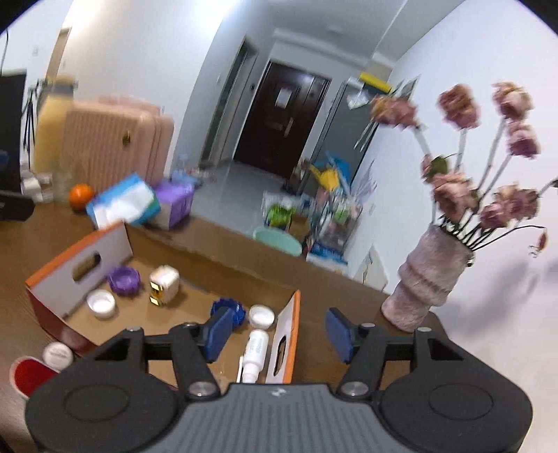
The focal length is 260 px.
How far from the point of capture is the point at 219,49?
2241 millimetres

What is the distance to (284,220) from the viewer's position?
2615 millimetres

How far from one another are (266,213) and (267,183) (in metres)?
1.72

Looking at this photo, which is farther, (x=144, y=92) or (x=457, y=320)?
(x=144, y=92)

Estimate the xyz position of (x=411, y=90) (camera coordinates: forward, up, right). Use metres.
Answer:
(1.626, 1.325, 1.081)

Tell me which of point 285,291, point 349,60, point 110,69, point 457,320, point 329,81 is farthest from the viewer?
point 329,81

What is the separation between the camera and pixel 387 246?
4.404 ft

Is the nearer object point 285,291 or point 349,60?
point 285,291

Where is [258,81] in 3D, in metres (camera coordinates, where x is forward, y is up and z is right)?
(4.014, 3.126, -0.388)

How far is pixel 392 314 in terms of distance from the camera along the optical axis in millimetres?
550

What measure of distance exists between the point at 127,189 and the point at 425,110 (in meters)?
1.71

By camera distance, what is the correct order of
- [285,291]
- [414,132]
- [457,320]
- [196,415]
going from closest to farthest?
[196,415], [285,291], [457,320], [414,132]

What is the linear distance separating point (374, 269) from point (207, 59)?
2.65 m

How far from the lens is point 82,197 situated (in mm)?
457

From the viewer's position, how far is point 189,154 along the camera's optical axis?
3.02 metres

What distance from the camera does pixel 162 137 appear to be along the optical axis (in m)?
0.53

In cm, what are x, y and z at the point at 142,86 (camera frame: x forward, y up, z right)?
(222.5, 189.3, -157.6)

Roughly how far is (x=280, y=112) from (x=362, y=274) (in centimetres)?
387.7

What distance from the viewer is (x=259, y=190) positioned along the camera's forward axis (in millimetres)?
3789

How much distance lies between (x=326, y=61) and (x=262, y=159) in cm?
226.0

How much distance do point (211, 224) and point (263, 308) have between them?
1.043 feet

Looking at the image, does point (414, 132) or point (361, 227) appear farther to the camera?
point (361, 227)

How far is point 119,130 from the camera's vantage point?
44.9cm
